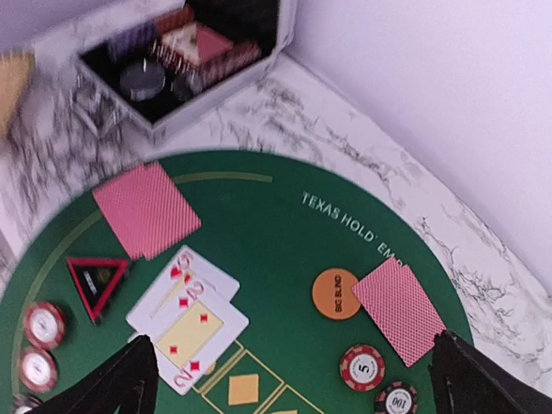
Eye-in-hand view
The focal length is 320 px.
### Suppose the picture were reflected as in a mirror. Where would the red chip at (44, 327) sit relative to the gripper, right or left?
right

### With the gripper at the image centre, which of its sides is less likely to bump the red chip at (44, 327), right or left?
right

